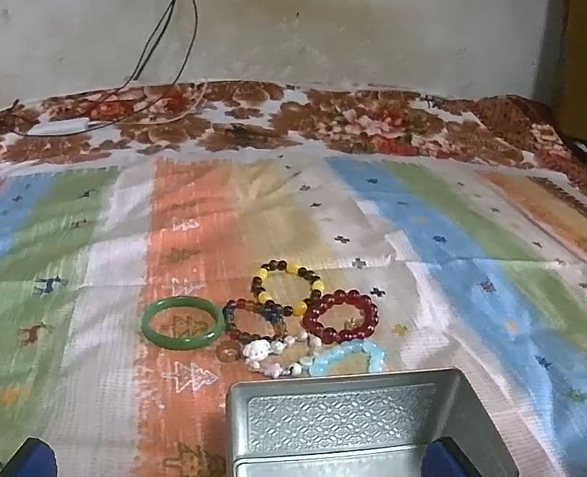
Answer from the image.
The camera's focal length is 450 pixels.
In this image, the depth of the surface at column 434, row 72 is roughly 49.5 inches.
Seen from the camera, of the surface at column 458, row 57 and the surface at column 243, row 372 the further one is the surface at column 458, row 57.
Looking through the camera, the surface at column 343, row 328 is about 16.0 inches away.
The surface at column 492, row 118 lies at roughly 46.5 inches from the camera.
